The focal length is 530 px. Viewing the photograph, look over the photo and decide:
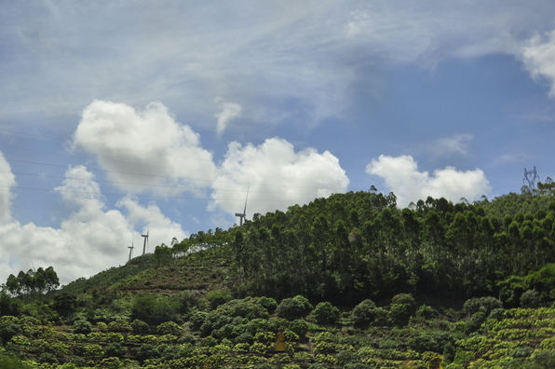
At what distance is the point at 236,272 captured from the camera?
6576cm

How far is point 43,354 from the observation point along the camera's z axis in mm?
34552

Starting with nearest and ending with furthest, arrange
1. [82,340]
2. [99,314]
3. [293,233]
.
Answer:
[82,340] < [99,314] < [293,233]

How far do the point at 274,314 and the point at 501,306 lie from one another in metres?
18.8

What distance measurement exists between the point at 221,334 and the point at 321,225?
22.5 meters

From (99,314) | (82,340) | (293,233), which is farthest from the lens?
(293,233)

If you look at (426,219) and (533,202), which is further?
(533,202)

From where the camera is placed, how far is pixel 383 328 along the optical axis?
4249cm

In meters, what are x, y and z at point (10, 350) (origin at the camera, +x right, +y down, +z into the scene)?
(-17.36, 10.83, 33.86)

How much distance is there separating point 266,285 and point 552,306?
2781 centimetres

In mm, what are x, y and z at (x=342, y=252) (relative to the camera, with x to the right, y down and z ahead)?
(6961, 7412, 57920)

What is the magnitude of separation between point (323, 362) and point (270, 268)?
28400 millimetres

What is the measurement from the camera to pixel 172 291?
2475 inches

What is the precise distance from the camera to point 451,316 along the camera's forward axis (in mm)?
43956

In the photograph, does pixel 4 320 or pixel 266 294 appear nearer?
pixel 4 320

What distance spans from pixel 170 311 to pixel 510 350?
104 ft

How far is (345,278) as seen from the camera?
54356 millimetres

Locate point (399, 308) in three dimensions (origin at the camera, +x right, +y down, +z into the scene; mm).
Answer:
(9915, 10186, 44124)

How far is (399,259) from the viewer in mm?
56267

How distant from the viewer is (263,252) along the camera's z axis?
60.8 meters

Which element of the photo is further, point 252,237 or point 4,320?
point 252,237

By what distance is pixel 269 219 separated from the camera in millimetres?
73934

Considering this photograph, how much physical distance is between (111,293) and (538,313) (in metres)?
45.2
